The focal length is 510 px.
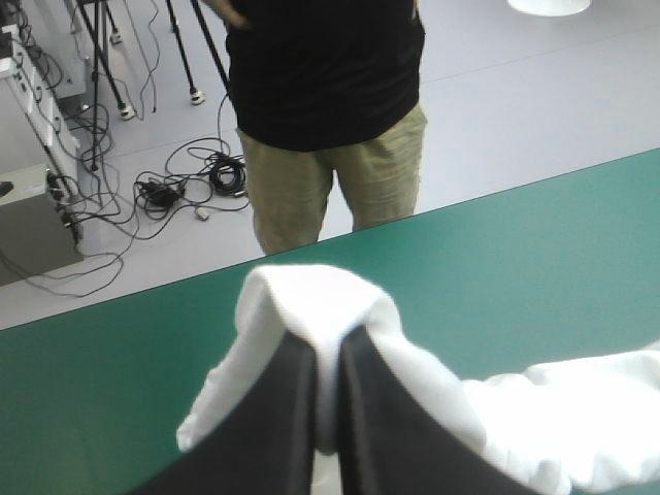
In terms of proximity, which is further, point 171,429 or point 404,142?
point 404,142

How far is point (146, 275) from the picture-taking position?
188.2 cm

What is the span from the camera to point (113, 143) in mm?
2446

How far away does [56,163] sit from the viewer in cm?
200.7

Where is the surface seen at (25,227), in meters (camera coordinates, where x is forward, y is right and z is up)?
(1.748, -1.020, -0.018)

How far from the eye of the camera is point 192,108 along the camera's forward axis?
260.2 cm

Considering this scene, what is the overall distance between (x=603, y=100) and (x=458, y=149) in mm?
715

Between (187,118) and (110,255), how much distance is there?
88.6 centimetres

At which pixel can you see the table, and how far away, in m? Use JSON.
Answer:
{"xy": [495, 201], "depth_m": 0.784}

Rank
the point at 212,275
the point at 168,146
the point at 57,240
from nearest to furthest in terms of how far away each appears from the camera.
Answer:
the point at 212,275 → the point at 57,240 → the point at 168,146

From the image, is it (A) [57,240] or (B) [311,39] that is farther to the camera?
(A) [57,240]

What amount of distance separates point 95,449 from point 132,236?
1558 mm

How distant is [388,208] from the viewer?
0.979 meters

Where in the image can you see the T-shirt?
(310, 299)

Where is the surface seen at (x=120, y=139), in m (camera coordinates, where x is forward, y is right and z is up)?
(2.468, -0.990, 0.396)

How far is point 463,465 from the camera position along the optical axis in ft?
0.211

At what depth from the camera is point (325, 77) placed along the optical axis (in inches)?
29.69

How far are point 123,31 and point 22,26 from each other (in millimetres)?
757

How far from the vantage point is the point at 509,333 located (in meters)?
0.627
